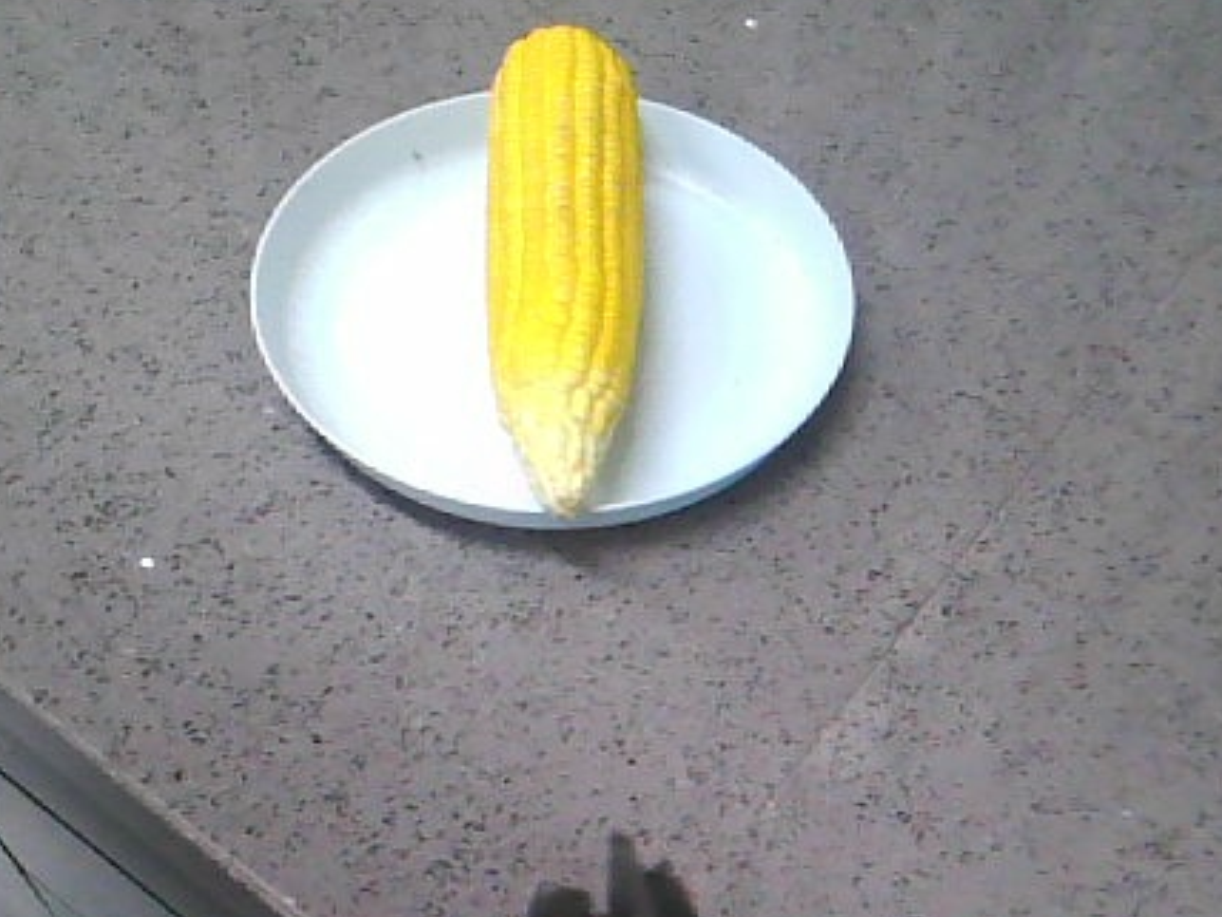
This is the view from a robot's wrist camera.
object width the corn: 44 mm
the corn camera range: 391 mm
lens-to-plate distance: 451 mm
